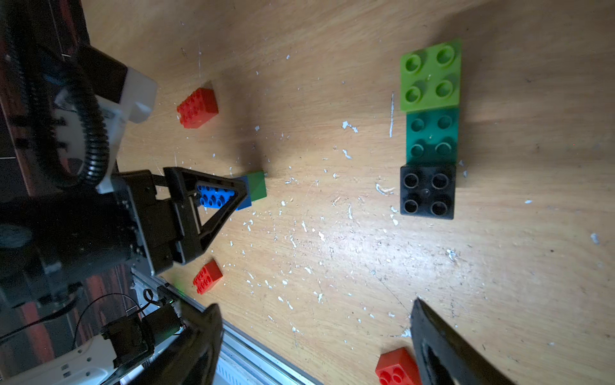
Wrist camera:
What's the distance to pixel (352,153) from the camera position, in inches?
Roughly 8 inches
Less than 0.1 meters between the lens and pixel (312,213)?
No
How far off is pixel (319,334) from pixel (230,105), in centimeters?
Roughly 29 centimeters
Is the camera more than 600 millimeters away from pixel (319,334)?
No
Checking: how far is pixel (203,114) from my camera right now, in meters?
Roughly 0.29 meters
